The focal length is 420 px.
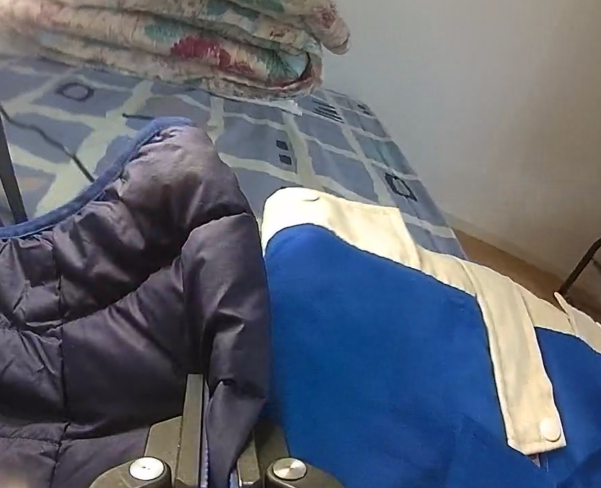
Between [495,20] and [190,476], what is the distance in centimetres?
142.6

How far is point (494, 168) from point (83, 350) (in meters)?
1.57

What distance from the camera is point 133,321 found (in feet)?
0.48

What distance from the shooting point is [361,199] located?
2.191 ft

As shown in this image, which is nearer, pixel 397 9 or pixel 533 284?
pixel 397 9

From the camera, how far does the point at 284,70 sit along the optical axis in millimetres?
792

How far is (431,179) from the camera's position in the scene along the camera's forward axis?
147.1 centimetres

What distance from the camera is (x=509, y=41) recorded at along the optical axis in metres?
1.13

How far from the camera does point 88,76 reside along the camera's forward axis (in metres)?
0.68

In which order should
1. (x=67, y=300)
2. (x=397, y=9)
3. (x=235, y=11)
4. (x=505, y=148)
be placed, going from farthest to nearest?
(x=505, y=148) → (x=397, y=9) → (x=235, y=11) → (x=67, y=300)

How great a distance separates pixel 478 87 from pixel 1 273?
141.9 centimetres

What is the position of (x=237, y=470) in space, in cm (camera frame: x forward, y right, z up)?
(7.6, -1.1, -4.7)

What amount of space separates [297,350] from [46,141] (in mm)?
478

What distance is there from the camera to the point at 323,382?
0.540 feet

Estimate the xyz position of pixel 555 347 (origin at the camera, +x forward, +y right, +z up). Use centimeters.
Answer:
(26.9, 19.9, -7.2)

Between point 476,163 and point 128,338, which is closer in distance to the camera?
point 128,338

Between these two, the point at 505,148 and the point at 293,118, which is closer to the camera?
the point at 293,118

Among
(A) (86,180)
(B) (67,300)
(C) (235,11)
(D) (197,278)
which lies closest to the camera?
(D) (197,278)

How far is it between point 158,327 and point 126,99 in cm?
62.5

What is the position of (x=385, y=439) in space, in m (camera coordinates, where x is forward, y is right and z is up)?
(0.162, 0.040, -0.081)

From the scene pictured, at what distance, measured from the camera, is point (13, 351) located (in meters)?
0.14

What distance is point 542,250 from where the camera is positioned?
1727 mm

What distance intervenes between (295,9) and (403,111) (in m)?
0.69
